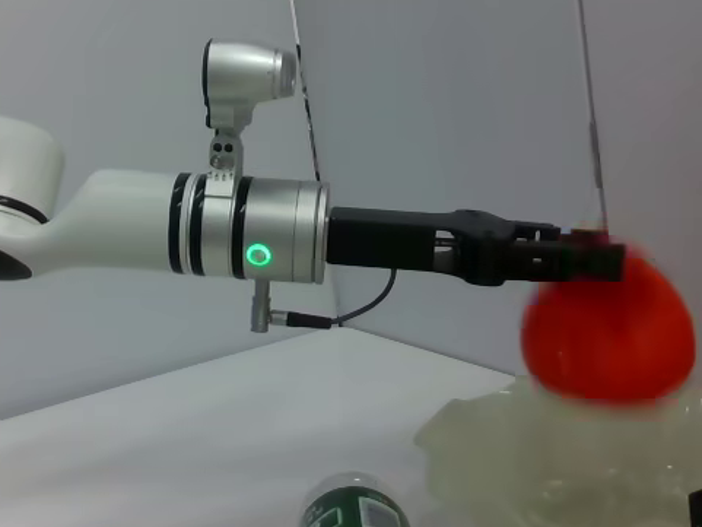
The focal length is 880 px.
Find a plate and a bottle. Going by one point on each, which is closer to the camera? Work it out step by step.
Plate: at (527, 460), depth ≈ 54.5 cm
Bottle: at (359, 526), depth ≈ 41.4 cm
Comparison: 41.4 < 54.5
Answer: bottle
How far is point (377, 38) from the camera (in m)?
0.84
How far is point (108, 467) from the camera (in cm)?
69.7
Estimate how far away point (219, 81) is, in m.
0.46
